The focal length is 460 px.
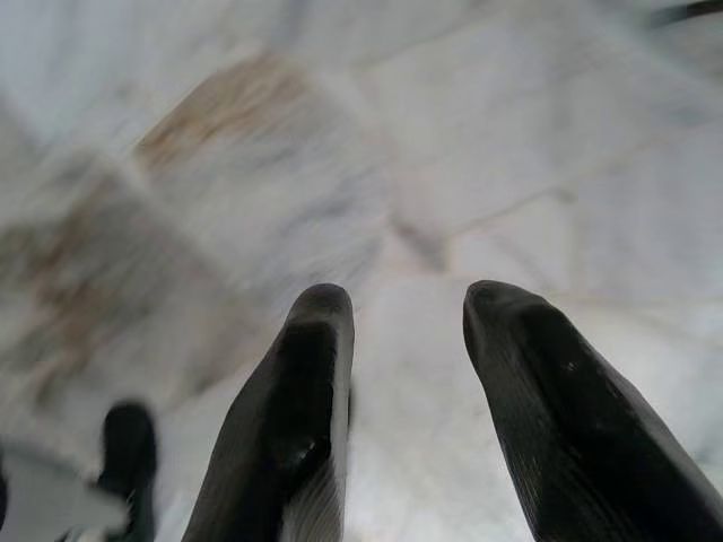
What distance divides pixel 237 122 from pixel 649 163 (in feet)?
2.403

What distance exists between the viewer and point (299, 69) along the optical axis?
81.0cm

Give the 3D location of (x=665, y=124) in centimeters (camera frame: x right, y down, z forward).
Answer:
(55.9, -26.9, 83.1)

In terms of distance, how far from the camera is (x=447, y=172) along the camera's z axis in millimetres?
783

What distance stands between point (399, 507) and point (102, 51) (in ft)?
2.992

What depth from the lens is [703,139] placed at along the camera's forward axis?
830mm

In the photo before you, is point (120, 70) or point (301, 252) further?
point (120, 70)

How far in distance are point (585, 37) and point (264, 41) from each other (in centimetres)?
59.8

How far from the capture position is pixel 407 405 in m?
0.667

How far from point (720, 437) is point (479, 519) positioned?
40.7cm

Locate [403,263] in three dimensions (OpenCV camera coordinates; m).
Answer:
(0.065, -0.010, 0.704)

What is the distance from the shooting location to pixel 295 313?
3.28 inches

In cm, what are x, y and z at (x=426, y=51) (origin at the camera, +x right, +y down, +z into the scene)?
(12.0, -40.5, 83.6)

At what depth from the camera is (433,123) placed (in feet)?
2.647

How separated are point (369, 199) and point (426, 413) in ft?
1.122

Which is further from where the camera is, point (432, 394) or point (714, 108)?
point (714, 108)

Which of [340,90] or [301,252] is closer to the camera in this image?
[301,252]

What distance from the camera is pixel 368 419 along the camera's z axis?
2.171 feet

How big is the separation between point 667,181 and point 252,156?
73.2 cm

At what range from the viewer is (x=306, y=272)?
687 millimetres

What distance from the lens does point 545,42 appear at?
84.6 centimetres
